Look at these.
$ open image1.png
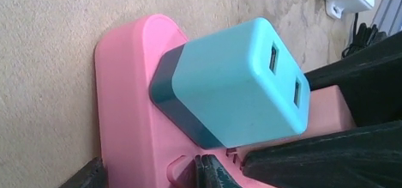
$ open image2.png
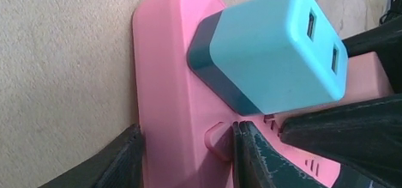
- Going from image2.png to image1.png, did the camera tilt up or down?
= up
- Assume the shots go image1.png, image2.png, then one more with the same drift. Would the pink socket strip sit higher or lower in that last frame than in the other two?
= higher
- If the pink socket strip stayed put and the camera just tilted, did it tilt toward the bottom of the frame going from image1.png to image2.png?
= yes
